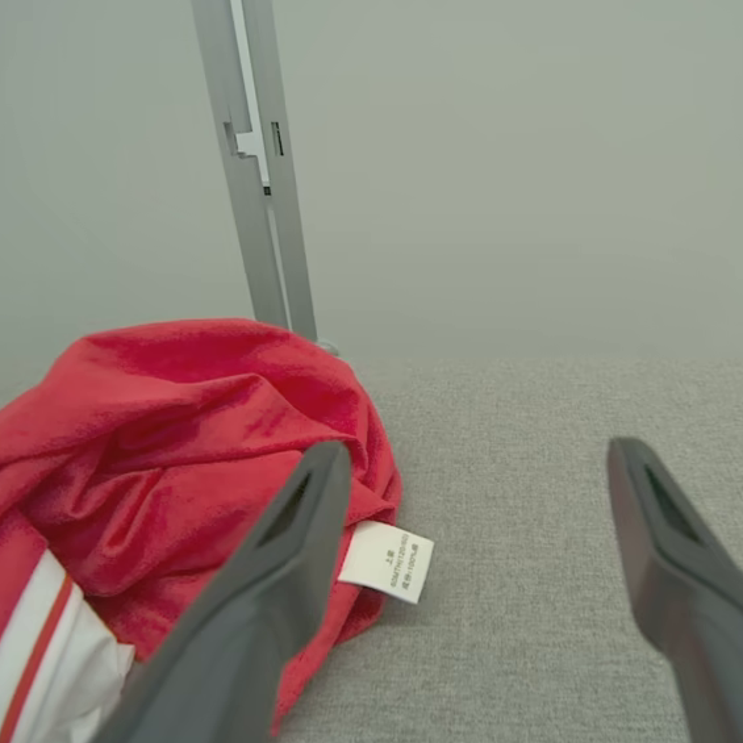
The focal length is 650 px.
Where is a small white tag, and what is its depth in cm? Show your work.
Position in the image: (385, 563)
Edge pixels: (377, 589), (397, 528)
Size in the image = √((397 - 377)² + (589 - 528)²) = 64 px
Actual size ≈ 2.4 cm
Depth = focal length · actual size / size in the image = 650 · 2.4 / 64 = 24.4 cm
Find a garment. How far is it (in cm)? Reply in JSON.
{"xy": [36, 526], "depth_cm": 22.2}
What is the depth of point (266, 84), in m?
0.689
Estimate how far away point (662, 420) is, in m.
0.386
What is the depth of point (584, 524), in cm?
30.0
